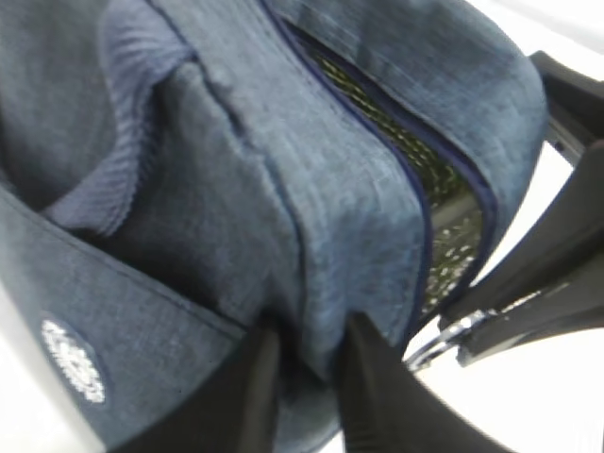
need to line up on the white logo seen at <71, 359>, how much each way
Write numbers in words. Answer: left eighty-two millimetres, down twenty-nine millimetres
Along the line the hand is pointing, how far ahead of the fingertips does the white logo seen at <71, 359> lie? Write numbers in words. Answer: thirty-two millimetres
